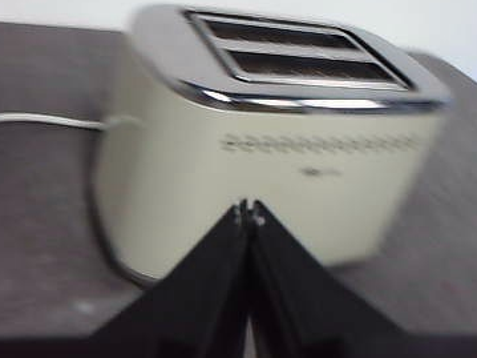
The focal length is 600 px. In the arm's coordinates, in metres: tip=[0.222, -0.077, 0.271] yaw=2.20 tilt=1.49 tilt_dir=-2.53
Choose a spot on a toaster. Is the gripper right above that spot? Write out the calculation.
Toaster: pixel (307, 117)
Where the gripper would land: below the picture
Error right in the picture ~ 0.061 m
Error up in the picture ~ 0.242 m
Picture right, in the arm's axes = (cos(yaw), sin(yaw)) = (cos(2.20), sin(2.20)) = (-0.589, 0.808)
Picture up, in the arm's axes = (-sin(yaw), cos(yaw)) = (-0.808, -0.589)
Move = error right * picture right + error up * picture up = 0.061 * (-0.589, 0.808) + 0.242 * (-0.808, -0.589) = (-0.231, -0.093) m
New position = tip + move = (0.222, -0.077) + (-0.231, -0.093) = (-0.009, -0.170) m
Distance to move = sqrt((-0.231)**2 + (-0.093)**2) = 0.249 m
Lined up (within 0.02 m)? 0.249 >= 0.02, so no
